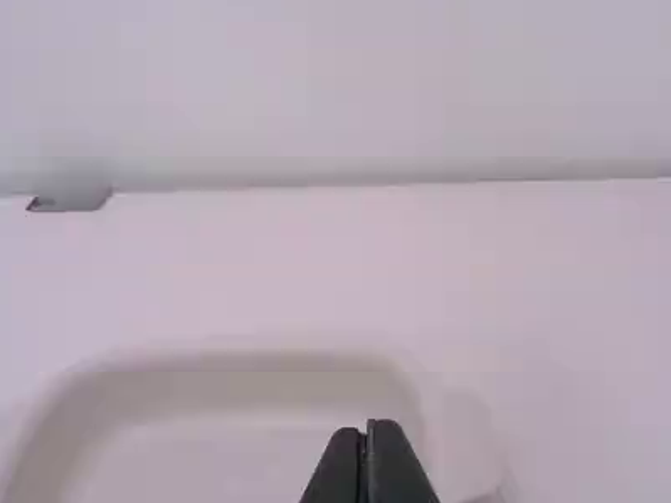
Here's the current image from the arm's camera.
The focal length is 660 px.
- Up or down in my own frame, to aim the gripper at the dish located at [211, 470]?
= down
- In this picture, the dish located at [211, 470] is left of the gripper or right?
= left
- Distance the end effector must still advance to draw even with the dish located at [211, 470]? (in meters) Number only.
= 0.166
